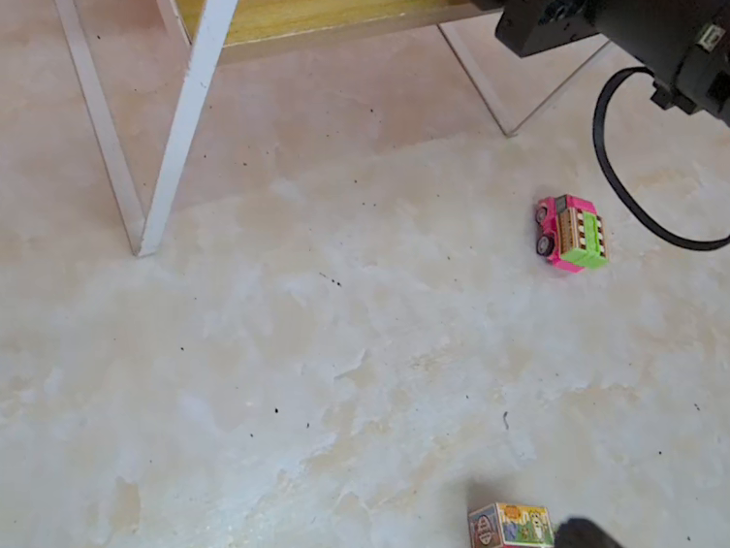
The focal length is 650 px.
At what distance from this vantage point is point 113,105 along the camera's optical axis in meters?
0.375

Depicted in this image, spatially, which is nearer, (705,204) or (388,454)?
(388,454)

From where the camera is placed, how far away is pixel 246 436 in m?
0.340

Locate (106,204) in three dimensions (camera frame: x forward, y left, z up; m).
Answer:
(0.351, 0.149, 0.037)

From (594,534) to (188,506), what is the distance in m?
0.257

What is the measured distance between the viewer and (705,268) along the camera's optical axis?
0.518 meters

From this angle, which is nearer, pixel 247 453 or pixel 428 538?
pixel 247 453

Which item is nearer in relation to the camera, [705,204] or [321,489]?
[321,489]

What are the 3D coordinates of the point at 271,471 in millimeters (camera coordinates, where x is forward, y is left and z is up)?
(340, 50, -91)

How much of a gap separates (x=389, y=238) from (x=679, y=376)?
0.200m

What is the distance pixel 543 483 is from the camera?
1.317 ft

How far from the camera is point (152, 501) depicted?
1.020 feet

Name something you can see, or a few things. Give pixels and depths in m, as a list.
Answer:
- pink car [571, 234]: 0.438 m

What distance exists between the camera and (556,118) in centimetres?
52.2

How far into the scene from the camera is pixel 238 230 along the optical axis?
380 millimetres

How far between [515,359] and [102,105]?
0.288 m

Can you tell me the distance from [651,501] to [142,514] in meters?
0.285

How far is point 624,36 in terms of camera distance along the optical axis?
24.0 centimetres
